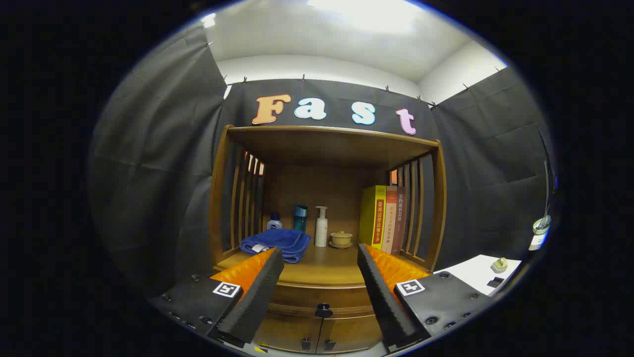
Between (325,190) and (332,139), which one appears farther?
(325,190)

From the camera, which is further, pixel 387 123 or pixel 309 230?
pixel 387 123

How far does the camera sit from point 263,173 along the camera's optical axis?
0.75 metres

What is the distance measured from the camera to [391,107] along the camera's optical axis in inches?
45.37

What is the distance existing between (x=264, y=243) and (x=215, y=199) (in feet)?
0.75

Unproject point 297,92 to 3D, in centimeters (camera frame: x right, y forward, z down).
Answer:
(-20.1, 115.4, -89.6)

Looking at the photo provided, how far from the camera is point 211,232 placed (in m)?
0.33

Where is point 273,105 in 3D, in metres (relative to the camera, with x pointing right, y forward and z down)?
(-0.389, 1.128, -0.734)

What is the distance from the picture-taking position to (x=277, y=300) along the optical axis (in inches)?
12.53

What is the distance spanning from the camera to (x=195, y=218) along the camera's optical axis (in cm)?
91.2

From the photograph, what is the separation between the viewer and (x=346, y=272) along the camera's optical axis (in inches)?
15.84

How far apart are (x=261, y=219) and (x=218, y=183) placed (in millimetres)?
383

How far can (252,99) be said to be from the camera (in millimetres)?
1135

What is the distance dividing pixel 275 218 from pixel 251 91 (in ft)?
4.32

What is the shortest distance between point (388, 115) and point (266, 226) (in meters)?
1.27

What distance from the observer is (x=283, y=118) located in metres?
1.12

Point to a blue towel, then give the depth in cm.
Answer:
(277, 243), 47.6 cm

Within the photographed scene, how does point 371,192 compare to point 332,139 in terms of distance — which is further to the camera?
point 371,192
